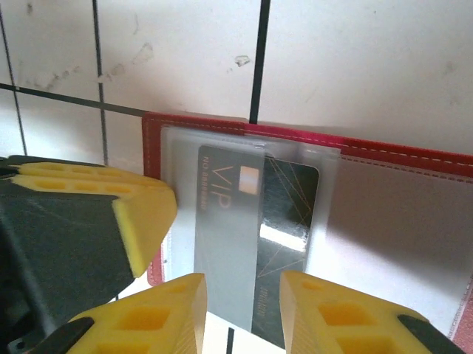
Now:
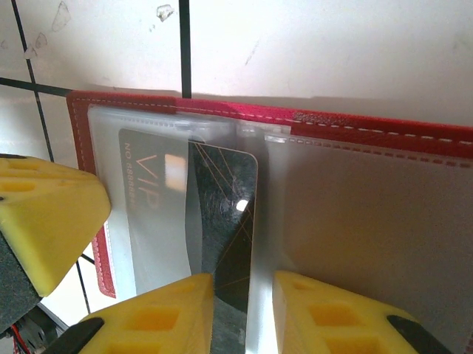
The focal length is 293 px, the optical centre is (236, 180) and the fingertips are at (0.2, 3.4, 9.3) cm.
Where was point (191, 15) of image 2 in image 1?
[264, 65]
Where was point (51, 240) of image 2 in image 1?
[145, 232]
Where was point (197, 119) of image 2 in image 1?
[267, 140]
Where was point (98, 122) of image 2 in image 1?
[178, 139]
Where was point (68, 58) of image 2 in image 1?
[144, 85]
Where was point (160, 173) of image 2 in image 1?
[234, 180]
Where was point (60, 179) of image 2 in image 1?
[142, 184]
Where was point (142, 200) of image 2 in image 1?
[213, 202]
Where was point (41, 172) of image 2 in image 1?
[126, 179]
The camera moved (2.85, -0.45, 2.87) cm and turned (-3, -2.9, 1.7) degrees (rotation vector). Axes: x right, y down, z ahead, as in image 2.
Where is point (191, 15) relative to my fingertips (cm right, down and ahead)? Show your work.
Match in image 1: (264, 65)
Lens distortion: small
Corrected for the turn = (264, 65) rotated by (3, 2.9, -1.7) degrees = (276, 45)
Parallax in x = 276 - 191 = 85 px
Pixels from centre = 276 - 236 = 40 px
Depth = (focal length * move right - pixels from centre * move ahead) / parallax = (293 * 2.85 - 40 * 2.87) / 85 = (835.05 - 114.8) / 85 = 720.25 / 85 = 8.5 cm
Right of the camera = (x - centre x) * depth / focal length = (191 - 236) * 8.5 / 293 = -1.3 cm
Down from the camera = (y - centre y) * depth / focal length = (15 - 180) * 8.5 / 293 = -4.8 cm
Offset = (right, down, depth) - fingertips = (-1.3, -4.8, 8.5) - (0.2, 3.4, 9.3) = (-1.5, -8.2, -0.8) cm
If I closed now, would that point be between the fingertips? no
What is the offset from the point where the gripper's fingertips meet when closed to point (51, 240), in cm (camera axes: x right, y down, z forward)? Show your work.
Match in image 1: (145, 232)
Lens distortion: small
Corrected for the turn = (145, 232) rotated by (3, 2.9, -1.7) degrees = (163, 218)
Parallax in x = 163 - 51 = 112 px
Pixels from centre = 163 - 236 = -73 px
Depth = (focal length * move right - pixels from centre * move ahead) / parallax = (293 * 2.85 - (-73) * 2.87) / 112 = (835.05 - (-209.51)) / 112 = 1044.56 / 112 = 9.3 cm
Right of the camera = (x - centre x) * depth / focal length = (51 - 236) * 9.3 / 293 = -5.9 cm
Down from the camera = (y - centre y) * depth / focal length = (240 - 180) * 9.3 / 293 = 1.9 cm
Offset = (right, down, depth) - fingertips = (-5.9, 1.9, 9.3) - (0.2, 3.4, 9.3) = (-6.1, -1.5, 0.0) cm
If I closed now, would that point be between the fingertips? no
